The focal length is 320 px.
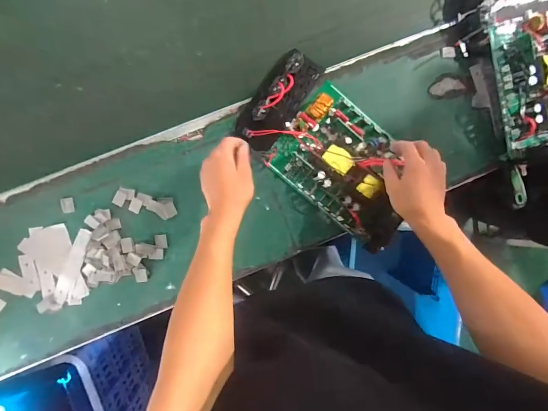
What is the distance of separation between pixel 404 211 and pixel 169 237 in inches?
15.51

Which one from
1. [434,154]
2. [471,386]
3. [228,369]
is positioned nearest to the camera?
[471,386]

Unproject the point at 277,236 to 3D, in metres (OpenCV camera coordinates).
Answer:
(0.008, 0.057, 0.590)

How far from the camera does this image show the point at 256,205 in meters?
0.585

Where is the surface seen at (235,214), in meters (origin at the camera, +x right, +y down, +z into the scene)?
(-0.051, 0.012, 0.436)

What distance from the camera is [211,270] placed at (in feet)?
1.237

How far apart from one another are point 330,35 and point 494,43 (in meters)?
0.292

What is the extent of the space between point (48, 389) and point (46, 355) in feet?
0.563

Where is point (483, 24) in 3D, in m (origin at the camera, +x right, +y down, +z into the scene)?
(0.369, -0.319, 0.548)

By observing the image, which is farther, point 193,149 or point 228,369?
point 193,149

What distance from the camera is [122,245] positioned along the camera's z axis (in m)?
0.559

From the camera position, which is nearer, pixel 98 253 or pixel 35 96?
pixel 98 253

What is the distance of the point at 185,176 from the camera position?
1.837 feet

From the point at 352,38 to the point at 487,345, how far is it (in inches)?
21.26

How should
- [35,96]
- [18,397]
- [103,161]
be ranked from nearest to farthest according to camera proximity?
[103,161], [18,397], [35,96]

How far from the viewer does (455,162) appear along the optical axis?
59.1cm

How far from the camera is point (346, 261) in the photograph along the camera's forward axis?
1048 millimetres

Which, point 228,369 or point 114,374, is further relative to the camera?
point 114,374

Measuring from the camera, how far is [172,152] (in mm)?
554

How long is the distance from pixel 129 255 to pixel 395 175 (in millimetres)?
460

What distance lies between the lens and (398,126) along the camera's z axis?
619 mm

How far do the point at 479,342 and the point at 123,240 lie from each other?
21.64 inches

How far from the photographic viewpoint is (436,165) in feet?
1.549
